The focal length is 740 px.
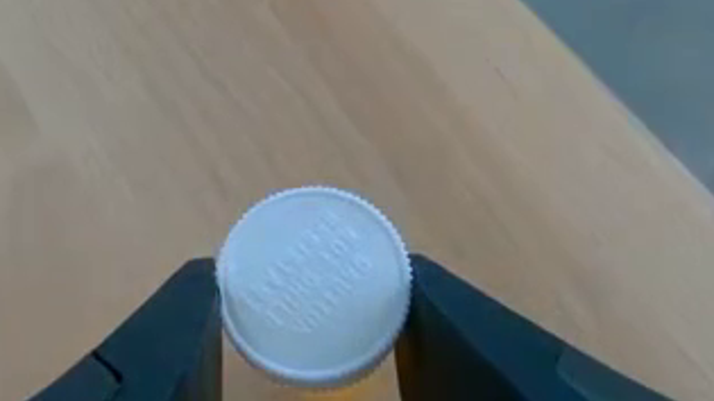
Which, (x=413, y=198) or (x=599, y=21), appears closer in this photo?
(x=413, y=198)

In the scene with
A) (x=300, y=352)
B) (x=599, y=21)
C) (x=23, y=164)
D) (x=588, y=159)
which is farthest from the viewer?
(x=599, y=21)

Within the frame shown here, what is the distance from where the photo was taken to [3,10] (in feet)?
0.564

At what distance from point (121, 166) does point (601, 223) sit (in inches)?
4.37

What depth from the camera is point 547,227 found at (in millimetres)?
175

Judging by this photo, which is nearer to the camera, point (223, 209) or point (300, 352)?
point (300, 352)

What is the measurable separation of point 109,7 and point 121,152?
0.040 m

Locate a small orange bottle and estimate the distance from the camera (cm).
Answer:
(313, 291), 9.6 cm

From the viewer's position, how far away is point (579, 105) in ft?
0.612

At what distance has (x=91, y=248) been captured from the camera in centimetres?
15.8

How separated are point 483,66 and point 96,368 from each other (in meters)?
0.140

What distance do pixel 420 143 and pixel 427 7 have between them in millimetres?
38

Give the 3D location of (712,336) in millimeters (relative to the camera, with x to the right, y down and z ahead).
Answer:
(76, 29, 173)

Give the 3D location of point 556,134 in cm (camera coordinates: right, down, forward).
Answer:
(4.6, -1.6, 18.3)

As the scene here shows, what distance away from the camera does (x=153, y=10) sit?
0.178 m

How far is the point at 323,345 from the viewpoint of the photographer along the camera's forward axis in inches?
3.70

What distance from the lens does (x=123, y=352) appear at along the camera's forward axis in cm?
7.2

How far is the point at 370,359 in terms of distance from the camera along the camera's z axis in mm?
94
